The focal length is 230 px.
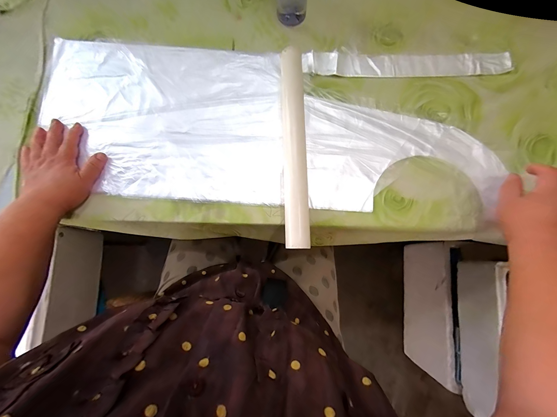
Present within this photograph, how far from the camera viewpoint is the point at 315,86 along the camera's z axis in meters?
0.454

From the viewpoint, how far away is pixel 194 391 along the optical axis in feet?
0.566

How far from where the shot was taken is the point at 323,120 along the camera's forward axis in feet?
1.431

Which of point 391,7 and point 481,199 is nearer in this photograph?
point 481,199

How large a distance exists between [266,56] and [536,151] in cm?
52.8

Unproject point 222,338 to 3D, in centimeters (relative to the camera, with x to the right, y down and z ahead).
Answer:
(-5.0, 11.6, 20.9)

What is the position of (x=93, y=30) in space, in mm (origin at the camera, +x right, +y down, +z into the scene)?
(-375, -361, 476)

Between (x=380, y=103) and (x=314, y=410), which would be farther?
(x=380, y=103)

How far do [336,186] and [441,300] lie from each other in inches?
24.78

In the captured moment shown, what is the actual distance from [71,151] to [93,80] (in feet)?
0.493

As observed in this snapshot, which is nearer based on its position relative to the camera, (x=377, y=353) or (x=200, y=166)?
(x=200, y=166)

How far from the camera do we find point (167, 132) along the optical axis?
1.428 feet

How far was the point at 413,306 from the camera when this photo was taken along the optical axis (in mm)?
915

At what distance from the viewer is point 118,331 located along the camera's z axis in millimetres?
204

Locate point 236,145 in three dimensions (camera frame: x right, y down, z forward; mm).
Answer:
(-77, -115, 430)

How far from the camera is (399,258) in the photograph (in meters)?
0.980

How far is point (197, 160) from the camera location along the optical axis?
1.387 ft

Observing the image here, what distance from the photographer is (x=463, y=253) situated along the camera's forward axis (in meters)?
0.724

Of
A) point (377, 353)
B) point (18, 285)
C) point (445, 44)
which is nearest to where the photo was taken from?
point (18, 285)

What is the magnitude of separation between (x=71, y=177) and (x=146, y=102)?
0.611 feet

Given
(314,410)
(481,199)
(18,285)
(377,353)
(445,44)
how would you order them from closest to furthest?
(314,410) → (18,285) → (481,199) → (445,44) → (377,353)

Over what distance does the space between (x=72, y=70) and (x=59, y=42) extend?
0.061 metres

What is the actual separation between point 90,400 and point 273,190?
0.323m
